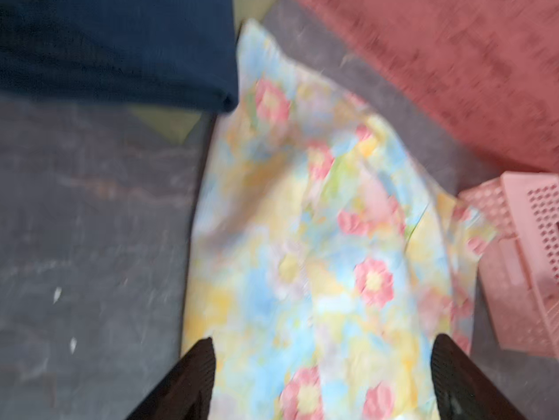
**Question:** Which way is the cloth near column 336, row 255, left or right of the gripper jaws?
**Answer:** right

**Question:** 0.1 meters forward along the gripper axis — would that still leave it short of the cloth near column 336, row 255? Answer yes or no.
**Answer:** yes

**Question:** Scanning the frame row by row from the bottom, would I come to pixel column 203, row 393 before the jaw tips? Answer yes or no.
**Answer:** yes

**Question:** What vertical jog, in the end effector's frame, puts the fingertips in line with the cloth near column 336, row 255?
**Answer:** 0.108 meters down

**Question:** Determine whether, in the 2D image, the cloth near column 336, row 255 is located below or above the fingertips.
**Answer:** above

